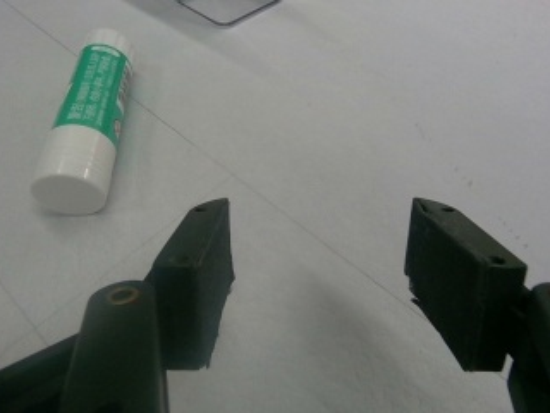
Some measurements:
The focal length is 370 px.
nearer to lens (pixel [547, 131] / pixel [308, 351]) ... pixel [308, 351]
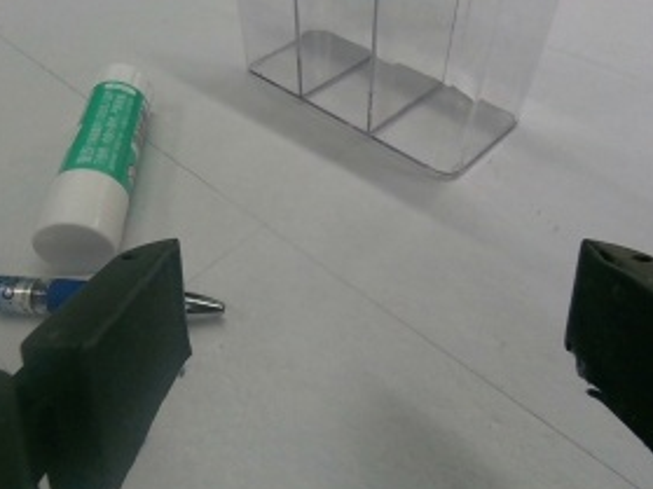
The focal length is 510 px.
nearer to lens (pixel [480, 263] / pixel [45, 54]) ... pixel [480, 263]
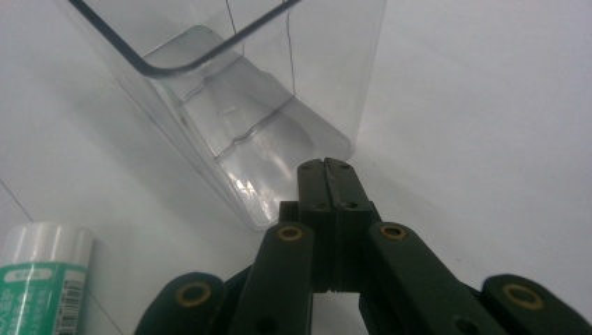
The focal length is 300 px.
nearer to lens (pixel [351, 314] / pixel [42, 94]) ... pixel [351, 314]
